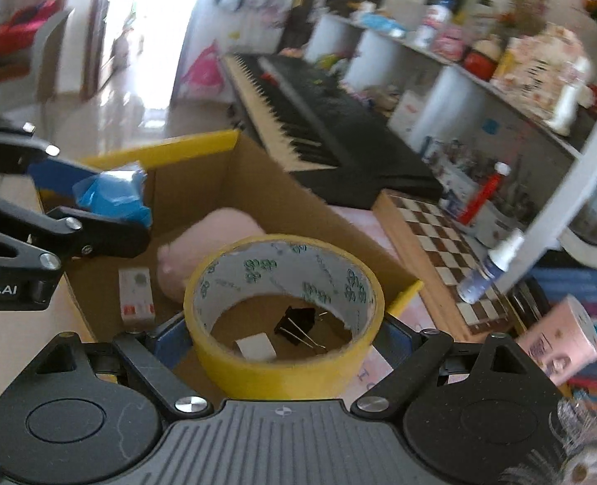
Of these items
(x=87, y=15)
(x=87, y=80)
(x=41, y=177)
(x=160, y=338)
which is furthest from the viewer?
(x=87, y=80)

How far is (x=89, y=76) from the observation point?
5.847ft

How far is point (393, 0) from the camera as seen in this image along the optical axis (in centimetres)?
99.3

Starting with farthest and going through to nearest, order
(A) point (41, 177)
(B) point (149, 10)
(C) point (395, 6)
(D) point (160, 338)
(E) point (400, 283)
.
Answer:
(B) point (149, 10), (C) point (395, 6), (E) point (400, 283), (A) point (41, 177), (D) point (160, 338)

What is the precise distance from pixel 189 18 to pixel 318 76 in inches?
64.13

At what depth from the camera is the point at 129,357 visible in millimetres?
69

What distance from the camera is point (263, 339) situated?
9.95 inches

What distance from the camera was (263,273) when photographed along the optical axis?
0.16 metres

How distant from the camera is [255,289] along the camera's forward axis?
6.33 inches

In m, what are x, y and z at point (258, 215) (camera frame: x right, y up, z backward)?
(-0.043, 0.029, -0.328)

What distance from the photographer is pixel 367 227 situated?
19.26 inches

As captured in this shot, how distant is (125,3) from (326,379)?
333.8 centimetres

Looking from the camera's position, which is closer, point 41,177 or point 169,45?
point 41,177

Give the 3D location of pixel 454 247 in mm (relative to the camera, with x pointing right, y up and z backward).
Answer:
(255, -9, -460)

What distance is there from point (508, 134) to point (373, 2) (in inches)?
38.23

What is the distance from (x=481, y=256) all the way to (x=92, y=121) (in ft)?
7.72

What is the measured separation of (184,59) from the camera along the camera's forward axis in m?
2.00

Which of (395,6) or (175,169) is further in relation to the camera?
(395,6)

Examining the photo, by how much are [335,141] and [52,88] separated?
1537 millimetres

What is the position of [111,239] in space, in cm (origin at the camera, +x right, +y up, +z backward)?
(-8.2, 0.1, -11.8)

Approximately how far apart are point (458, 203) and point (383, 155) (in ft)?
0.71

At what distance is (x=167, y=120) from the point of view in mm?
2017

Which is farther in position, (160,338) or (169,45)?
(169,45)
